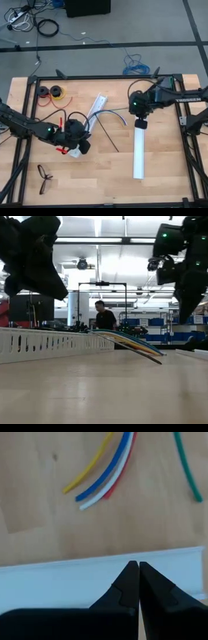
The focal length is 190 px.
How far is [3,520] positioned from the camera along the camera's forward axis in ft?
0.595

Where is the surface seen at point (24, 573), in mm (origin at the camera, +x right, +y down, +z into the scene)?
(-75, 36, 182)

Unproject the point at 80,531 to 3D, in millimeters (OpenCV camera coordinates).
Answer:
(-22, -5, 181)

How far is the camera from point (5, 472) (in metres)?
0.179

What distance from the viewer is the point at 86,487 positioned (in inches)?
7.01

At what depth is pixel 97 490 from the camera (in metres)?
0.178

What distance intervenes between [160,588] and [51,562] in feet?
0.440

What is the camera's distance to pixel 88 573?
18.0cm

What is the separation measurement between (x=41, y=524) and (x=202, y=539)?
0.157 meters

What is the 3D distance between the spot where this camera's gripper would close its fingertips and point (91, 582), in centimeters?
8.3

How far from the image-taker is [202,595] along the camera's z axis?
18.0 cm

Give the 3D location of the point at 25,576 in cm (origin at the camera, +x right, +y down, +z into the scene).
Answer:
(-7.4, 3.8, 18.2)

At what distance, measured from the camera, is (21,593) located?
18.3 centimetres

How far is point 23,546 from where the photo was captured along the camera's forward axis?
0.183m

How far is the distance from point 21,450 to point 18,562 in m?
0.105

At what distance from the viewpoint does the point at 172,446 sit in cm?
17.5

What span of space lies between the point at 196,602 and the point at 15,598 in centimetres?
17.3

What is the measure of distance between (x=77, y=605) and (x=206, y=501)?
0.161m

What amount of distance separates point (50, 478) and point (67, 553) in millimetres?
72

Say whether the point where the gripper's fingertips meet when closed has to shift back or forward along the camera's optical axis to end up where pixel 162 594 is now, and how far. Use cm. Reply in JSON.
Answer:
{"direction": "back", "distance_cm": 4.4}

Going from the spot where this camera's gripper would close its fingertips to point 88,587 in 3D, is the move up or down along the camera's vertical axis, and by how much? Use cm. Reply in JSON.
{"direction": "down", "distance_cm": 3.0}

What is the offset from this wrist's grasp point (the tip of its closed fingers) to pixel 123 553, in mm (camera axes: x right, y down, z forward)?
(1, -2, 73)
